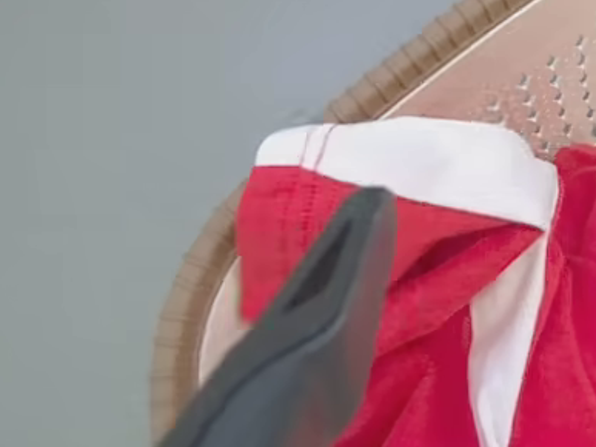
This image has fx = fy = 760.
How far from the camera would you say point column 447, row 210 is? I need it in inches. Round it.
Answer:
Maybe 7 inches.
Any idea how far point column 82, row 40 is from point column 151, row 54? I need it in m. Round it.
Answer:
Around 0.04 meters.
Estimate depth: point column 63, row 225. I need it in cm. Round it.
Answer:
It's roughly 39 centimeters from the lens.
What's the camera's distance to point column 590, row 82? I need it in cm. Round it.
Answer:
26 centimeters or so.
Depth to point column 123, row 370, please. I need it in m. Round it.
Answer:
0.37 meters.
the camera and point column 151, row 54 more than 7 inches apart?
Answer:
yes
